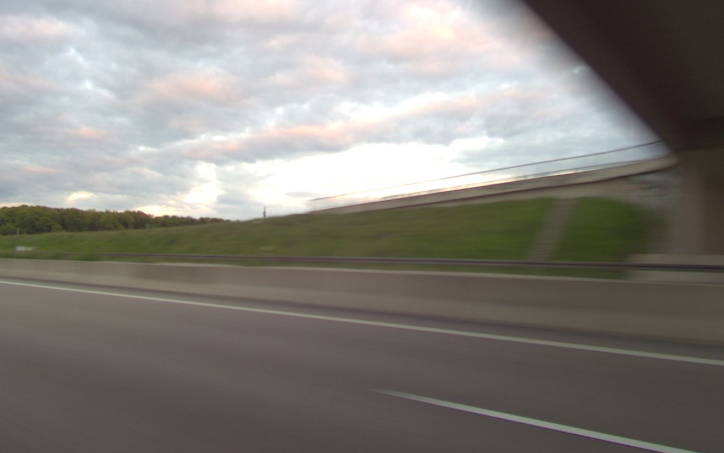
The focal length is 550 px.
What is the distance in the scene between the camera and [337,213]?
4769 cm

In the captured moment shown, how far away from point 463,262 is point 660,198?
1251 cm

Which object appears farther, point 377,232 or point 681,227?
point 377,232

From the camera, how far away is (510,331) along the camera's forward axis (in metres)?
9.30

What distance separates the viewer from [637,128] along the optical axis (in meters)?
23.1

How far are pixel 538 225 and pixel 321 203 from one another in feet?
67.0

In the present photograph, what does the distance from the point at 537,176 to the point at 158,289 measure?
29268mm

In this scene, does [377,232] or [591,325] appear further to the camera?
[377,232]

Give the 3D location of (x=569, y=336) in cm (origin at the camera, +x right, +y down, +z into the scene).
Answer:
(314, 164, 878)

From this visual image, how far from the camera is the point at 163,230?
5943 centimetres

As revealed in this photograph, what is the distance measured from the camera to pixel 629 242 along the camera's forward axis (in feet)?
100

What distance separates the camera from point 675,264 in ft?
80.0

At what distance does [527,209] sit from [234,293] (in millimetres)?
26666

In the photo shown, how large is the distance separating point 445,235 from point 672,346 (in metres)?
29.5

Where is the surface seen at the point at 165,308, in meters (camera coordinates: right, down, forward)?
(-4.52, 1.84, 12.24)

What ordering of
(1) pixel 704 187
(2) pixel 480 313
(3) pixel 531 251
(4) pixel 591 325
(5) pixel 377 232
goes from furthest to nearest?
(5) pixel 377 232, (3) pixel 531 251, (1) pixel 704 187, (2) pixel 480 313, (4) pixel 591 325

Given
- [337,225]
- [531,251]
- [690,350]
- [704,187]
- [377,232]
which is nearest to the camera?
[690,350]

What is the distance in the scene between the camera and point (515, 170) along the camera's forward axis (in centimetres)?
3938

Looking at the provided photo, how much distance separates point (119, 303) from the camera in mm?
13048

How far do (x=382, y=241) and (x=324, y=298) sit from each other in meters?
28.0

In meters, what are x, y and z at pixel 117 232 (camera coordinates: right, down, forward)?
(-30.89, 0.77, 66.54)

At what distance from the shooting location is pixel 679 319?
27.7 feet
